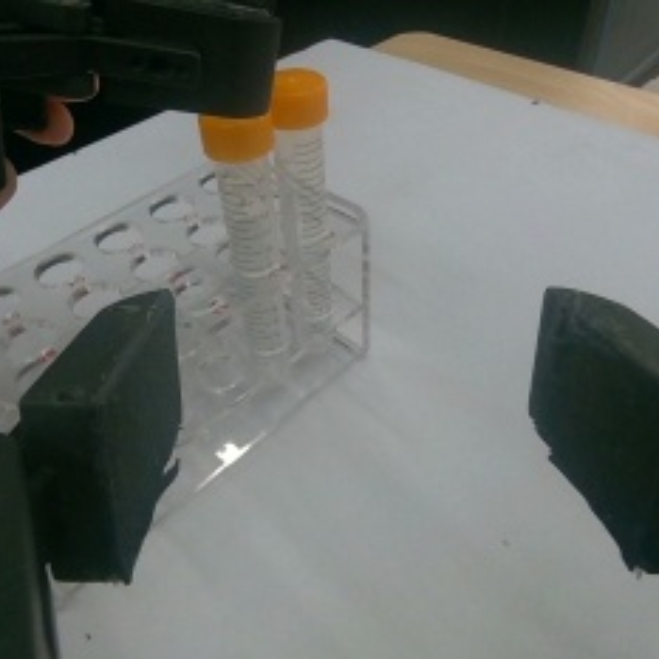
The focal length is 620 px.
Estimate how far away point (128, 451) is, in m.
0.079
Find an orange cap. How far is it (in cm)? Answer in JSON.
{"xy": [298, 86], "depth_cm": 18.1}
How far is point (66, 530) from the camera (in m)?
0.074
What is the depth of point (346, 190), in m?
0.356
